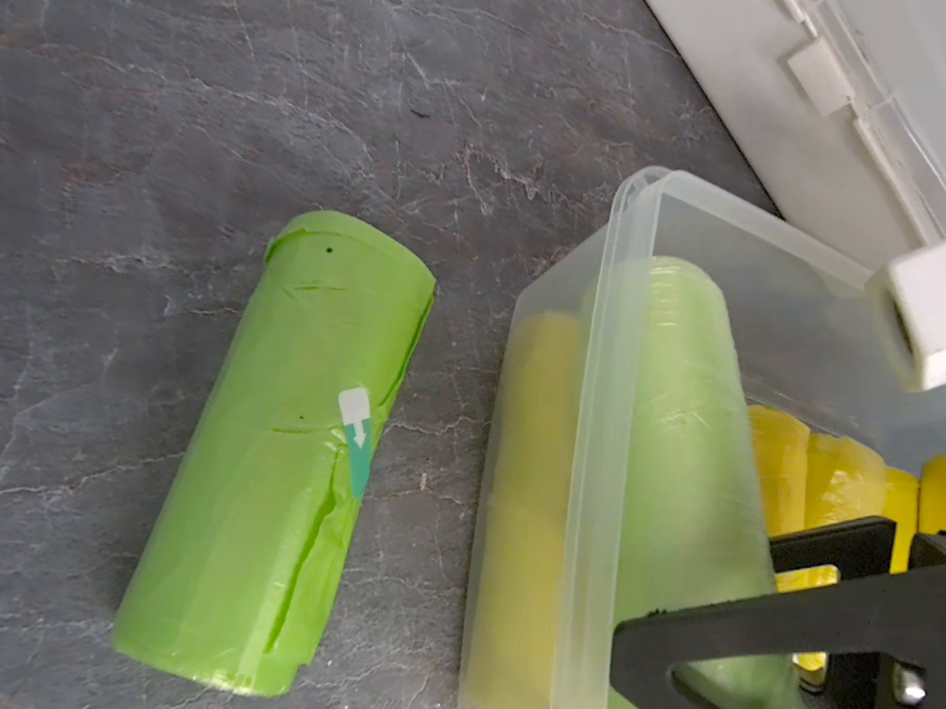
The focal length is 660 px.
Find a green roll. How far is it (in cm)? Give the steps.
Pixel: (226, 606)
Edges: (200, 420), (363, 488)
Span in the image = √((363 − 200)² + (488 − 420)²) = 177 px
True span ≈ 4.7 cm
Distance = focal length × true span / span in the image = 660 × 4.7 / 177 = 17.5 cm
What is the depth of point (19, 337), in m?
0.183
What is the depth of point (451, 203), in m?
0.263
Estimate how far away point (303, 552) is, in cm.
17.3
